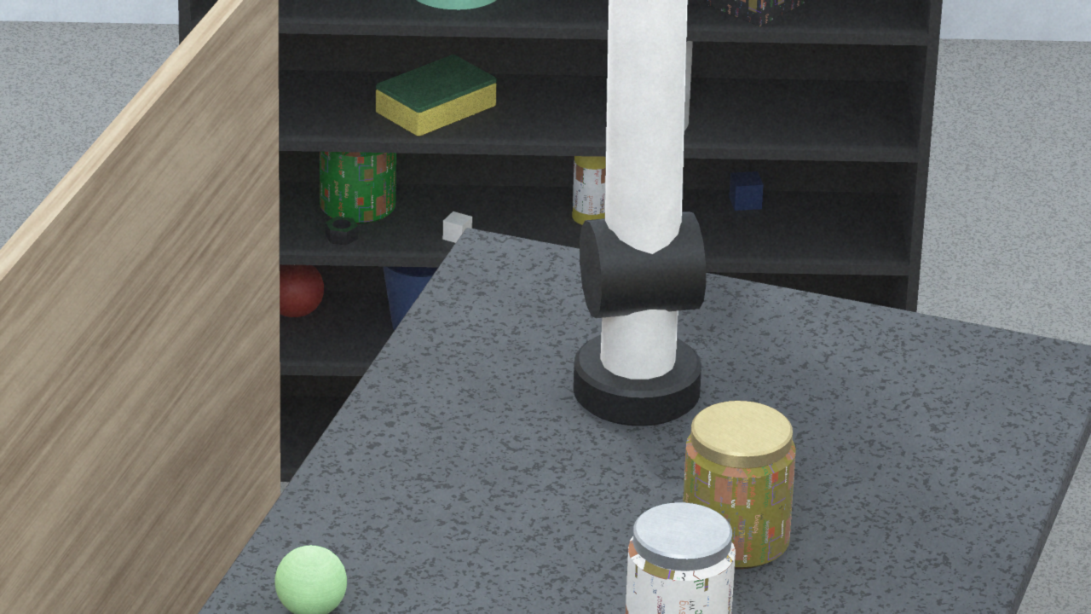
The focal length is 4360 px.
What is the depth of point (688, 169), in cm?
495.5
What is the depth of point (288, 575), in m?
3.409
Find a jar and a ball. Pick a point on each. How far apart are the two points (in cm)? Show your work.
Jar: pixel (680, 562), depth: about 332.2 cm
Ball: pixel (310, 581), depth: about 340.3 cm
Gap across the image: about 28.7 cm
Depth gap = 340.3 - 332.2 = 8.1 cm
Distance = sqrt(gap across the image^2 + depth gap^2) = sqrt(28.7^2 + 8.1^2) = 29.8 cm
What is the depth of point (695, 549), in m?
3.327
